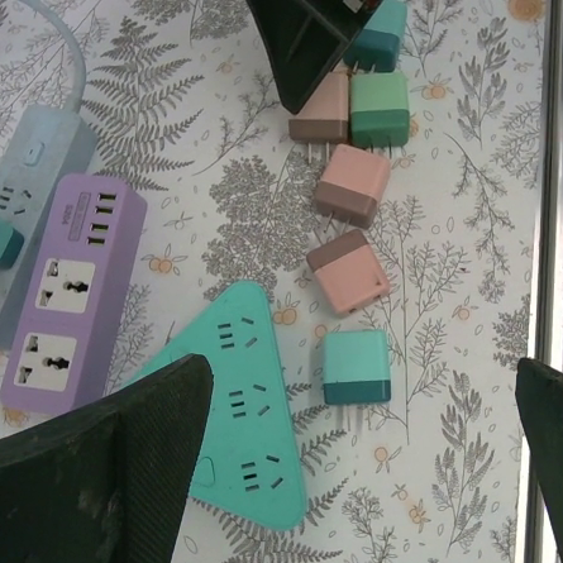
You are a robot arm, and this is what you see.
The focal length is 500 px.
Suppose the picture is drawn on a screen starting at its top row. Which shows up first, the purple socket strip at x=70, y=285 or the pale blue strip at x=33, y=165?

the pale blue strip

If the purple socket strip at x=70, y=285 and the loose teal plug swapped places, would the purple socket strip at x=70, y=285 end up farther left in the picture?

no

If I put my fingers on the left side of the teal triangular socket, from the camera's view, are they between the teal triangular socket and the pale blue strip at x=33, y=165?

yes

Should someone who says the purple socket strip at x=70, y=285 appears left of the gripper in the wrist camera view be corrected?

no

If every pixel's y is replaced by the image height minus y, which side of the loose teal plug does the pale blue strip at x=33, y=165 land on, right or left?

left

